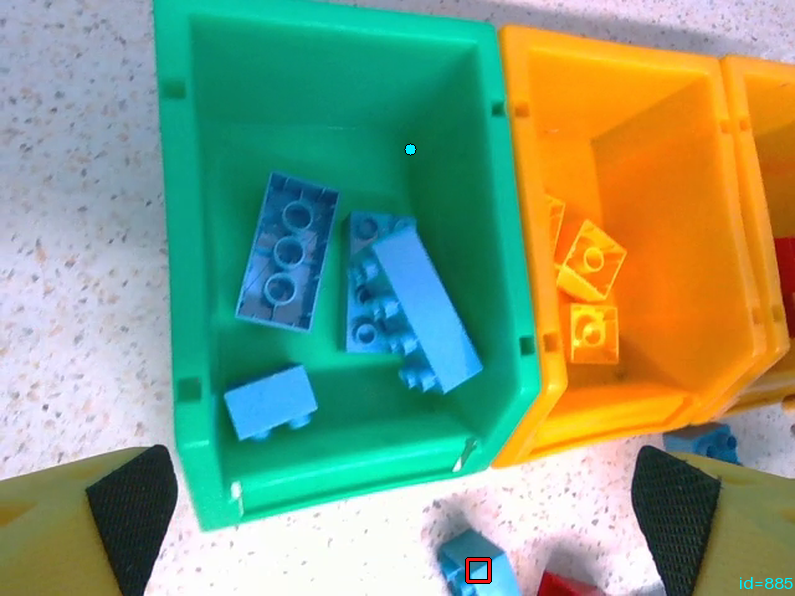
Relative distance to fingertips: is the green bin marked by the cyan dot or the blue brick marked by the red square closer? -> The blue brick is the nearer one.
